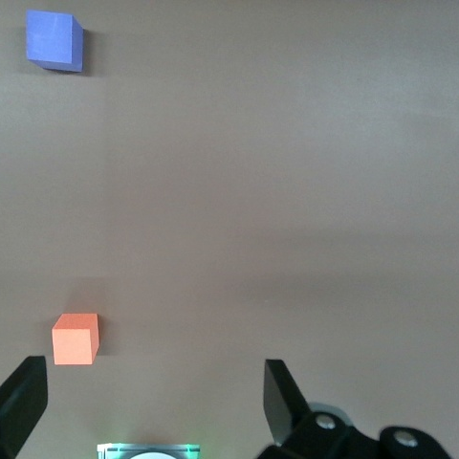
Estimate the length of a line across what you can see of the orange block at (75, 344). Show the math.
Physical size ≈ 8.2 cm
Edges: (75, 314), (75, 364)
Size in pixels = 364 - 314 = 50 px
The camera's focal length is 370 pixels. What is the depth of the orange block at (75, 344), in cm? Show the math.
Depth = focal length × physical size / size in pixels = 370 × 8.2 / 50 = 60.7 cm
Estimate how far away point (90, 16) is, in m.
0.533
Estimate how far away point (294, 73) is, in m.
0.561
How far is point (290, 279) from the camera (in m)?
0.638
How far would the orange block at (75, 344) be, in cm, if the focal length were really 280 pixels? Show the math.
Depth = focal length × physical size / size in pixels = 280 × 8.2 / 50 = 45.9 cm
